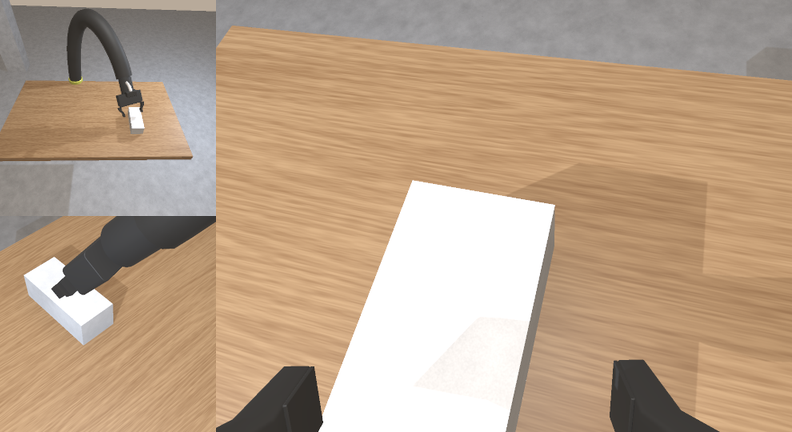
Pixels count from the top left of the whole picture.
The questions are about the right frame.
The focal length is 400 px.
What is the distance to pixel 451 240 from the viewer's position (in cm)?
15.2

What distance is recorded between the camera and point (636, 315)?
0.583ft

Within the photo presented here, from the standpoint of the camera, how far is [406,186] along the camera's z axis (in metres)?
0.219

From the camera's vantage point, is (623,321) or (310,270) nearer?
(623,321)

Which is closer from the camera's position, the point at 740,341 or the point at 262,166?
the point at 740,341

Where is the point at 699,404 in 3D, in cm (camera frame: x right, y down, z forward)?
(7.9, 7.6, 16.1)

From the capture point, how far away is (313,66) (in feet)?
0.875

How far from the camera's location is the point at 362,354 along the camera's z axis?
0.453 ft

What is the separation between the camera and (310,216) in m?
0.218

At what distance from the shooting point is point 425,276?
0.147 meters

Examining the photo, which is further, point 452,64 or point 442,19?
point 442,19

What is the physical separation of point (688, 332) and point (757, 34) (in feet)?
4.297

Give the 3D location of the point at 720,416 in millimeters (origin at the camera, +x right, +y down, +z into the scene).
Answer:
(86, 80, 158)

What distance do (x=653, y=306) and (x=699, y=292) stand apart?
0.022 meters

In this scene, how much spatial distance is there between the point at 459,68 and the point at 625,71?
0.102m

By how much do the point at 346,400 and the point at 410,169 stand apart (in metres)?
0.127

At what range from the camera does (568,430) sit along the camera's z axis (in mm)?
162
